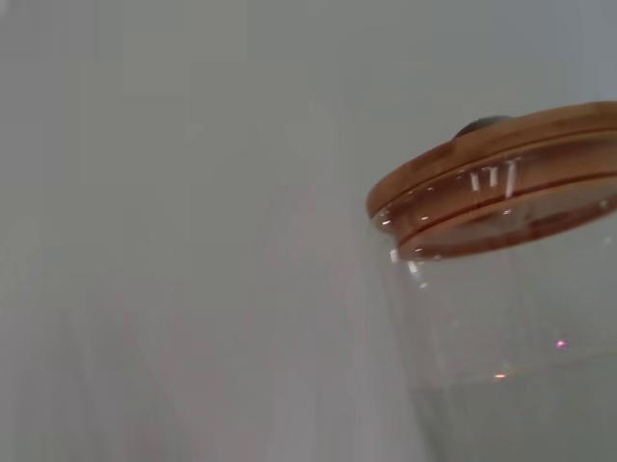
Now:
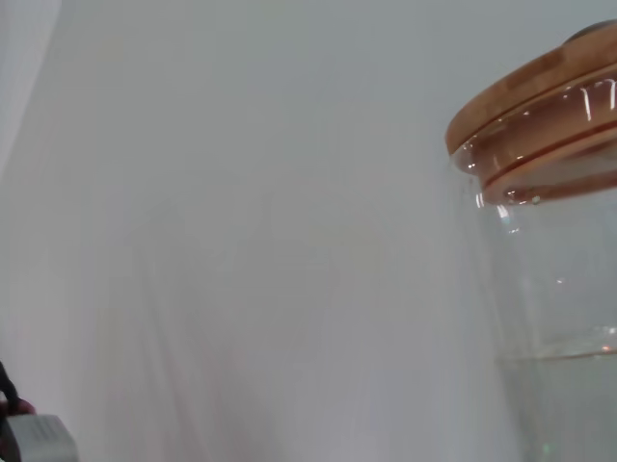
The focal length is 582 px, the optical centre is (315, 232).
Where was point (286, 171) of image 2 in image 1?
[222, 227]
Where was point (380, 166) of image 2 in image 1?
[309, 225]
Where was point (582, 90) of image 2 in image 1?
[470, 174]
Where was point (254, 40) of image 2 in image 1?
[194, 108]
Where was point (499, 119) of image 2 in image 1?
[409, 192]
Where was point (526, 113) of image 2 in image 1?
[430, 188]
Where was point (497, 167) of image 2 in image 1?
[409, 230]
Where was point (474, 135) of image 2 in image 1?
[389, 203]
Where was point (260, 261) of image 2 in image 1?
[195, 310]
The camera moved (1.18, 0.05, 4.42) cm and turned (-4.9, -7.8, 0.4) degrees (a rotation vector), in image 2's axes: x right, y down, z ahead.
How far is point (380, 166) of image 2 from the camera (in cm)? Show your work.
Same point in image 1: (309, 225)
Lens distortion: small
Without the rotation = (309, 225) rotated by (4.9, 7.8, -0.4) degrees = (389, 174)
Parallax in x = 389 - 380 = 9 px, too small to triangulate
Depth: about 39.7 cm
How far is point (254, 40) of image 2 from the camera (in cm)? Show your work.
Same point in image 1: (194, 108)
Lens distortion: small
Without the rotation = (194, 108) rotated by (4.9, 7.8, -0.4) degrees = (272, 58)
Parallax in x = 272 - 254 = 18 px
Pixels from centre = 272 - 315 = -43 px
Depth = (focal length * move right - pixels from centre * move ahead) / parallax = (582 * 1.18 - (-43) * 4.42) / 18 = (686.76 - (-190.06)) / 18 = 876.82 / 18 = 48.7 cm
